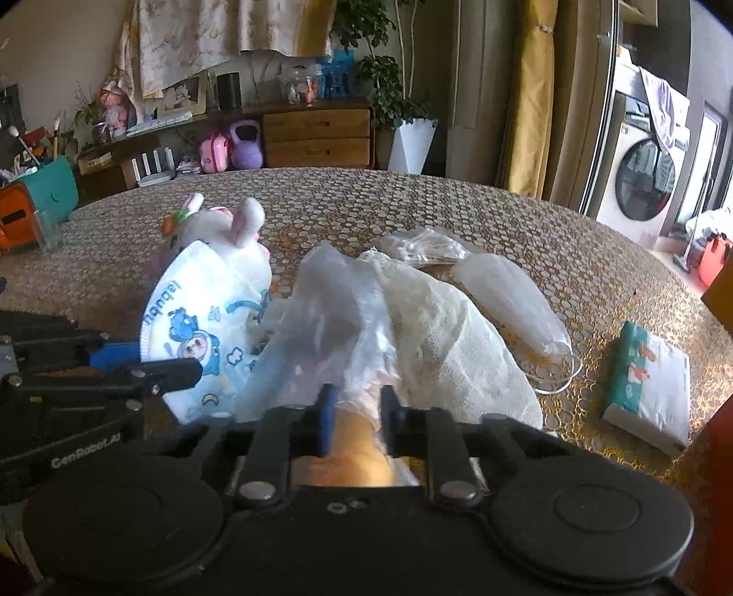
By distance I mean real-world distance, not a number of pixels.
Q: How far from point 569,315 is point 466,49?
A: 147.2cm
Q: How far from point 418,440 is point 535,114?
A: 150.1cm
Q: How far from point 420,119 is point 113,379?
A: 161.5cm
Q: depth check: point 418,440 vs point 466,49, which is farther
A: point 466,49
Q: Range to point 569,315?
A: 28.7cm
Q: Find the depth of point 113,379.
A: 11.2cm
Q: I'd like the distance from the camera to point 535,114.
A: 110.3cm
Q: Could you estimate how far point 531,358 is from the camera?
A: 24.6cm
